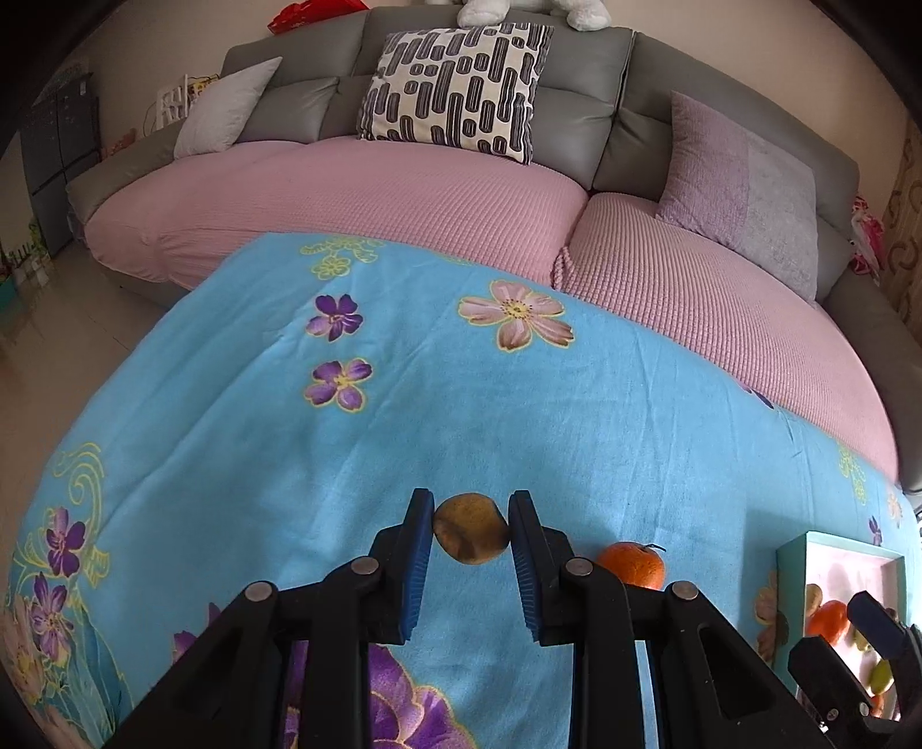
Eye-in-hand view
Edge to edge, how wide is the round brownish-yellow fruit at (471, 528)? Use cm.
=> ~2.3 centimetres
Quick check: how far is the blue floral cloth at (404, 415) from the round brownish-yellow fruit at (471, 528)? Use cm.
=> ~10.2 centimetres
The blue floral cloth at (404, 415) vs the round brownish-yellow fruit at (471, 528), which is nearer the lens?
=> the round brownish-yellow fruit
